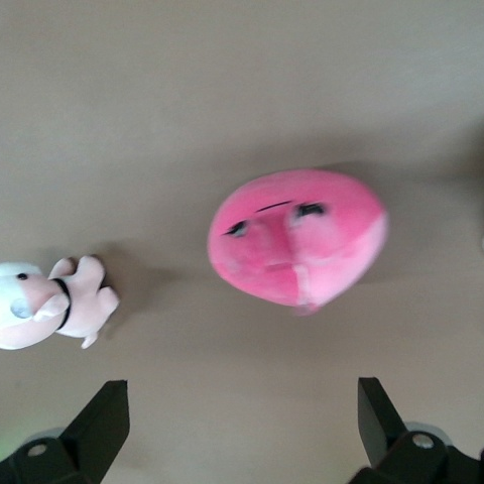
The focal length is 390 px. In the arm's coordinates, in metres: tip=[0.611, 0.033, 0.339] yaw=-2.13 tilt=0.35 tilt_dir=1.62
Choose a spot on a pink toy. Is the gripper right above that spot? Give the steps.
Pink toy: at (297, 234)
Going straight down, the gripper lands at: (314, 254)
Offset right in the picture ≈ -0.013 m
Offset up in the picture ≈ 0.017 m
Picture right, in the arm's axes = (cos(yaw), sin(yaw)) = (cos(-2.13), sin(-2.13)) = (-0.531, -0.848)
Picture up, in the arm's axes = (-sin(yaw), cos(yaw)) = (0.848, -0.531)
Move = offset right * picture right + offset up * picture up = -0.013 * (-0.531, -0.848) + 0.017 * (0.848, -0.531) = (0.021, 0.002) m
Goal = tip + move = (0.611, 0.033) + (0.021, 0.002) = (0.632, 0.035) m
Distance to move = sqrt(0.021^2 + 0.002^2) = 0.021 m
Lined up (within 0.02 m)? 0.021 >= 0.02, so no
